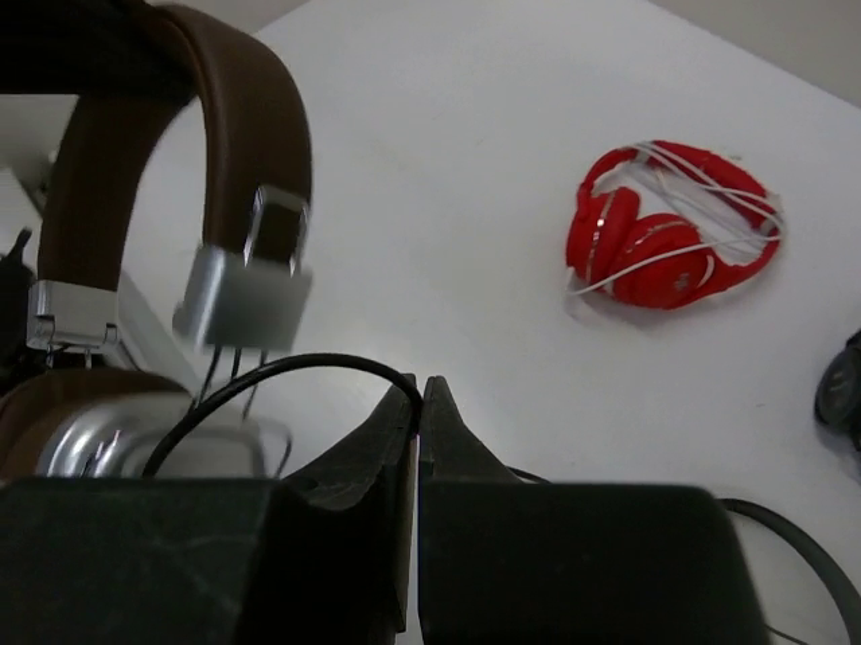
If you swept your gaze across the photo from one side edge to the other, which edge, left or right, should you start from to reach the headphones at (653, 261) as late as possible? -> left
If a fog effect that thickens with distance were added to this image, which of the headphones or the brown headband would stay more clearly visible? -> the brown headband
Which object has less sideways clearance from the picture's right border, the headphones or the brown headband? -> the headphones
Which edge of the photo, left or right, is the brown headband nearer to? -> left
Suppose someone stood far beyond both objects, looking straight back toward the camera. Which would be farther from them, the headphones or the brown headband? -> the brown headband
